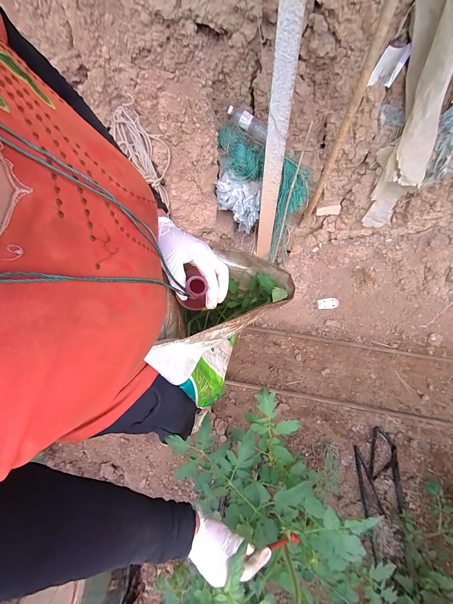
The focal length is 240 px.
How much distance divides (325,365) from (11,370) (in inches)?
50.98

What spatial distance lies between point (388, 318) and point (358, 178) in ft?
2.38

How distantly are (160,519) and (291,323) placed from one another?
111.9 cm

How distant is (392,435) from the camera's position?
1044 mm

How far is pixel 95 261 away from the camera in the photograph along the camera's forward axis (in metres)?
0.19

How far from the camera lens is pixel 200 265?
1.158ft

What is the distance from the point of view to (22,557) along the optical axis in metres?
0.25

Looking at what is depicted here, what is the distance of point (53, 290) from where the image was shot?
0.549 ft

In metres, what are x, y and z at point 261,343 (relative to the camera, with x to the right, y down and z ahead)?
(0.186, 0.222, 1.311)

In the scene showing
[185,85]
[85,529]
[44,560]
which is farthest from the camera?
[185,85]

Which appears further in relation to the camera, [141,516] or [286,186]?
[286,186]

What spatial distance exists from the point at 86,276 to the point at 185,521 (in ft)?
1.26

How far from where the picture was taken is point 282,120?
2.661 ft

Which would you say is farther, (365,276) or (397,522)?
(365,276)

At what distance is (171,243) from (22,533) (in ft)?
1.19

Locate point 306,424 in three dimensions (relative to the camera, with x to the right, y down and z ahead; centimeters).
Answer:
(35.9, 54.7, 109.0)

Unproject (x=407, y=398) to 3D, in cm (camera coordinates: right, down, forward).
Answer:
(83.9, 44.6, 113.0)

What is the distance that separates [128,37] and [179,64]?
7.23 inches

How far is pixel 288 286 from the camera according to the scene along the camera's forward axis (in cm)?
44.0

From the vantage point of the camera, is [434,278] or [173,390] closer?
[173,390]

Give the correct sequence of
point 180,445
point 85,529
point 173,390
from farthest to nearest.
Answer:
point 180,445, point 173,390, point 85,529

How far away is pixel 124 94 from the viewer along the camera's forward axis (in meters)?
0.94

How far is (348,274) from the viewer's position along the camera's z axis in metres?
1.32
